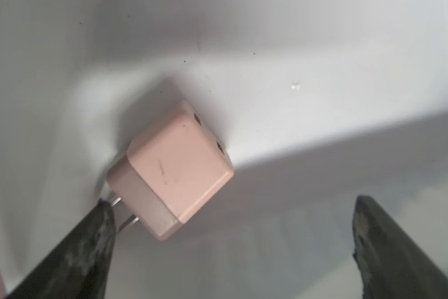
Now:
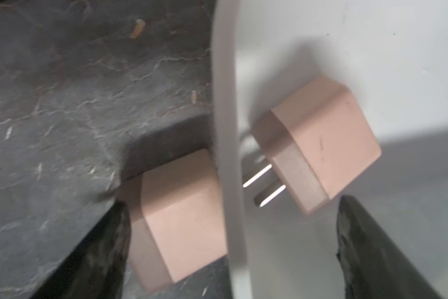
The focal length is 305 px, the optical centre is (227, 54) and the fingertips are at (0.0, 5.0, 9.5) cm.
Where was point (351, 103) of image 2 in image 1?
[188, 126]
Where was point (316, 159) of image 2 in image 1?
[158, 184]
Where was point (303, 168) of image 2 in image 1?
[147, 194]
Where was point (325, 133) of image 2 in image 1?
[164, 157]
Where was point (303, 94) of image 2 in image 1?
[159, 121]
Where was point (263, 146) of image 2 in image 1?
[107, 175]
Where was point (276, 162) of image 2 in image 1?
[119, 190]
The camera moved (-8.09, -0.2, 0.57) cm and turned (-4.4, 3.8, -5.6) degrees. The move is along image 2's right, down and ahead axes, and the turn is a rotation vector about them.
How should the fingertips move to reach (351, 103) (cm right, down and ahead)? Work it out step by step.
Match in image 1: (188, 126)
Lens distortion: small
With the camera's turn undone = (188, 126) rotated by (4.4, -3.8, 5.6) degrees = (162, 97)
Shift in x = 162 - 351 = -189 px
Pixels from centre = 162 - 227 = -65 px
Depth = (focal length · move right - pixels from centre · move ahead) / shift = (305 · (-8.09) - (-65) · 0.57) / (-189) = (-2467.45 - (-37.05)) / (-189) = -2430.4 / (-189) = 12.9 cm
Right of the camera = (x - centre x) · depth / focal length = (351 - 227) · 12.9 / 305 = 5.2 cm
Down from the camera = (y - centre y) · depth / focal length = (103 - 54) · 12.9 / 305 = 2.1 cm
Offset = (right, down, depth) - fingertips = (5.2, 2.1, 12.9) - (0.0, 5.0, 9.5) = (5.2, -2.9, 3.4) cm
Between the fingers? no
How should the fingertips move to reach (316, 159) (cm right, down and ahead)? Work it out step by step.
Match in image 1: (158, 184)
Lens distortion: small
With the camera's turn undone = (158, 184) rotated by (4.4, -3.8, 5.6) degrees = (127, 151)
Shift in x = 127 - 316 = -189 px
Pixels from centre = 127 - 227 = -100 px
Depth = (focal length · move right - pixels from centre · move ahead) / shift = (305 · (-8.09) - (-100) · 0.57) / (-189) = (-2467.45 - (-57)) / (-189) = -2410.45 / (-189) = 12.8 cm
Right of the camera ≈ 3.7 cm
Down from the camera ≈ 4.1 cm
Offset = (right, down, depth) - fingertips = (3.7, 4.1, 12.8) - (0.0, 5.0, 9.5) = (3.7, -0.9, 3.3) cm
Between the fingers? no
